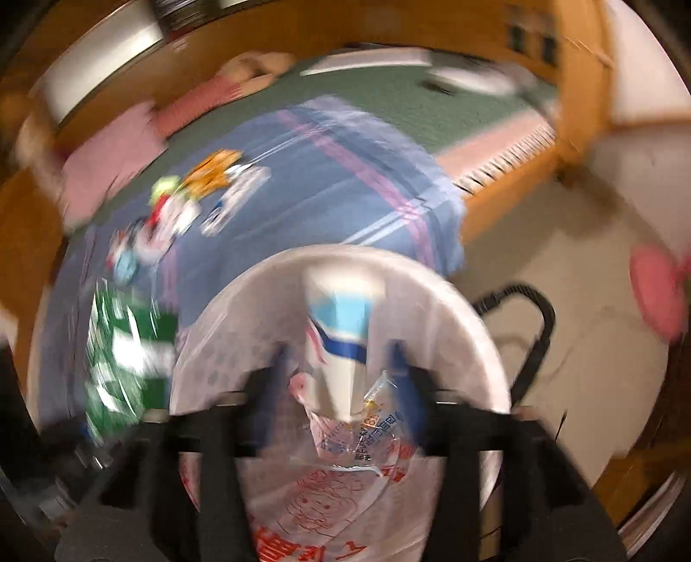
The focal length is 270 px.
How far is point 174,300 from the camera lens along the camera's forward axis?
0.313 m

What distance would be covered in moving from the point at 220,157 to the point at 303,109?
11.53 inches

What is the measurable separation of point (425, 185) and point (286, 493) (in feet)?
1.365

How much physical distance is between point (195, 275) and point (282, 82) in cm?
100.5

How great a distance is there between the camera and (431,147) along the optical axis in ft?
1.270

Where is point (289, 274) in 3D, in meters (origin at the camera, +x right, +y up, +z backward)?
(-0.048, 0.005, -0.238)

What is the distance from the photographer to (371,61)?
2.709ft

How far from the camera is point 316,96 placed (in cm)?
65.1

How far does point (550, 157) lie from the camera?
410mm

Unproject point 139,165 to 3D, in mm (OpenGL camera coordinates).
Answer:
(-743, 419, -694)

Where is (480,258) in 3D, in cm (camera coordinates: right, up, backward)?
(38.7, 6.1, -67.5)

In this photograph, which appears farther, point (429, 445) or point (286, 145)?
point (286, 145)

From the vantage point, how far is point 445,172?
352mm

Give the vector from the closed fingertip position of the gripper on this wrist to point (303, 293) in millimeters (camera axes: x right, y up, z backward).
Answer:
(-39, 24, -126)

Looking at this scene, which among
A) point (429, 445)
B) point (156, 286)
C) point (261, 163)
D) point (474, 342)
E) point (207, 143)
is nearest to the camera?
point (429, 445)

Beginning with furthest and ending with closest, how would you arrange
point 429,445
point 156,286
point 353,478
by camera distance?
point 156,286 > point 353,478 > point 429,445

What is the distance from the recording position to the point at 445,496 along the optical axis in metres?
0.041

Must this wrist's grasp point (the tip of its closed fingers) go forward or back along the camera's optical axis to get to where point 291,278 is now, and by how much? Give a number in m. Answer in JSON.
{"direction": "forward", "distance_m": 0.111}

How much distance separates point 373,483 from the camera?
246mm

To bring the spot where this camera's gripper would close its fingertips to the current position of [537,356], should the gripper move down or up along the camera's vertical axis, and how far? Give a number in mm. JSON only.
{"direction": "down", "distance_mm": 85}

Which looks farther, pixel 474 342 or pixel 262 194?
pixel 262 194

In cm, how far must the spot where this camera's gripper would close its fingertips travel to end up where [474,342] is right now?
8.5

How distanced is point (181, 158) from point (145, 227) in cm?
42.6

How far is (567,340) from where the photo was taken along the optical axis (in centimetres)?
48.9

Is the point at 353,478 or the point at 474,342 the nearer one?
the point at 474,342

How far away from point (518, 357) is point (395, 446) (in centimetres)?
40.0

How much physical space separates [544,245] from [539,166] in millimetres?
354
